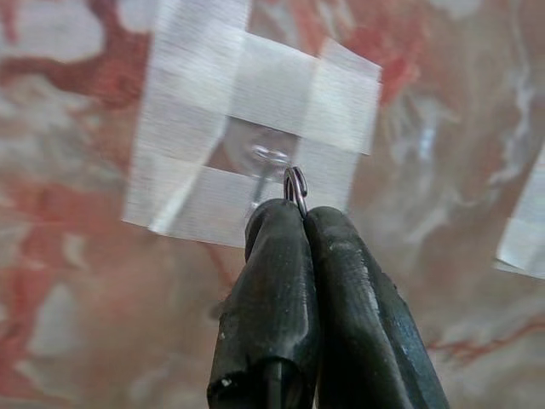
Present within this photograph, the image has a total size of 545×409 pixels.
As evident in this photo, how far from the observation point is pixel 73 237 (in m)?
0.142

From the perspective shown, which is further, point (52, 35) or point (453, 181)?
point (453, 181)

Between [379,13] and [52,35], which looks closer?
[52,35]

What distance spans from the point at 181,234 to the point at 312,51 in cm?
10.3

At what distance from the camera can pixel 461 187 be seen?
0.660 feet

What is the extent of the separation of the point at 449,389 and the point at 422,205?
0.496ft

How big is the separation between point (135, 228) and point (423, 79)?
0.158 m

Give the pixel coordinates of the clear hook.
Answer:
[266, 162]

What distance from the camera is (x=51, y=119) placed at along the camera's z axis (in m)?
0.129

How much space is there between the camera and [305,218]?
90 millimetres

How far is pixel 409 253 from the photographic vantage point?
200 millimetres

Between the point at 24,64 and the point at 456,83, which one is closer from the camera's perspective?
the point at 24,64

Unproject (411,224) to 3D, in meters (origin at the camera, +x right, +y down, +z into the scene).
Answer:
(0.079, 0.014, 0.195)

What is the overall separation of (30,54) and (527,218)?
11.10 inches

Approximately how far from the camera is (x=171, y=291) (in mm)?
161

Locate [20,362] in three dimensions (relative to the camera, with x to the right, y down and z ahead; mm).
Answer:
(-107, 69, 146)

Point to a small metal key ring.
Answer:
[294,187]

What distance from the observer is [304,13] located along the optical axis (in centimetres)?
15.1

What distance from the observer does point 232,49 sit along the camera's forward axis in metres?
0.143
